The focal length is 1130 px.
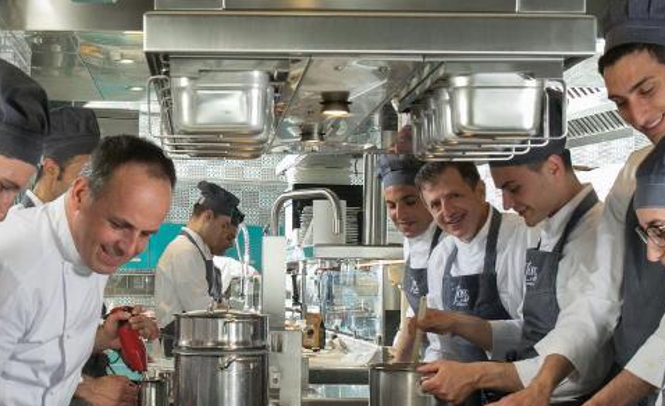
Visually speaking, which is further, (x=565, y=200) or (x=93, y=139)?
(x=93, y=139)

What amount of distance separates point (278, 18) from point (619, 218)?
1263 millimetres

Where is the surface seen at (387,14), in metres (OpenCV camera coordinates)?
(0.11, -0.38, 2.35)

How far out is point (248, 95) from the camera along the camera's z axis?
2.46 m

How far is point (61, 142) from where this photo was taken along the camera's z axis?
422 centimetres

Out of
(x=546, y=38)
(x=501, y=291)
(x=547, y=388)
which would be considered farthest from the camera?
(x=501, y=291)

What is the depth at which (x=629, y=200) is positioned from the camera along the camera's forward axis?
10.3 ft

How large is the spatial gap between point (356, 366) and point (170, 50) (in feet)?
10.6

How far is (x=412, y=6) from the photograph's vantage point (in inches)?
96.7

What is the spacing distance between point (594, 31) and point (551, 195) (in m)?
1.13

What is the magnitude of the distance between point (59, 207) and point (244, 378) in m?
0.62

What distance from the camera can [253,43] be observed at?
7.53 ft

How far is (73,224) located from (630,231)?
1.46m

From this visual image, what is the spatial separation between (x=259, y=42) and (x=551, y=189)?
4.59 ft

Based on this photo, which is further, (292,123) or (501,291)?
(501,291)

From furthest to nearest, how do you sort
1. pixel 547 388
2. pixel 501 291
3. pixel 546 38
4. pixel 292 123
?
pixel 501 291 → pixel 292 123 → pixel 547 388 → pixel 546 38

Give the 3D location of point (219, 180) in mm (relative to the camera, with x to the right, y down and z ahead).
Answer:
(-1323, -269, 13119)

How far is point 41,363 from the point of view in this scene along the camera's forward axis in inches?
103

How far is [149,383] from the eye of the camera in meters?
3.03

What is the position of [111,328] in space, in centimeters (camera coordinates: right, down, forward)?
(-69, 40, 348)

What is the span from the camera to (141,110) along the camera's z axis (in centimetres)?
801

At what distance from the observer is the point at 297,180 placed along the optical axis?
11155 mm

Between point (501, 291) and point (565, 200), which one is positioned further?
point (501, 291)
